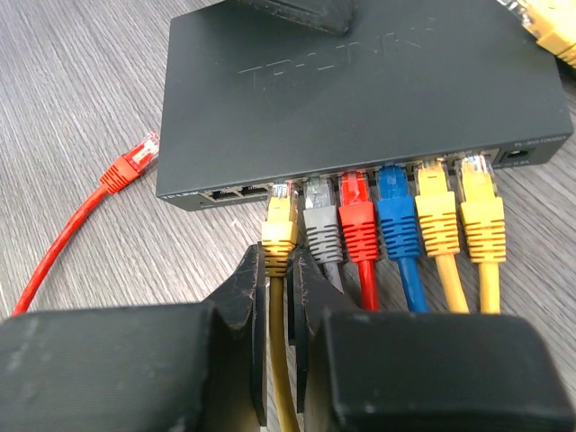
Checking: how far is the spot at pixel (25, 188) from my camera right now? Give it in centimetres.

22.6 cm

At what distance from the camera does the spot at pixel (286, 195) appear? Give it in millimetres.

141 mm

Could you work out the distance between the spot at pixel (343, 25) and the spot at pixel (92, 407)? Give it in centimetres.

14.6 cm

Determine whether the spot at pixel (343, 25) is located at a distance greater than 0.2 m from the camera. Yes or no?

No

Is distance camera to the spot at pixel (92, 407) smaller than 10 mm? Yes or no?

No

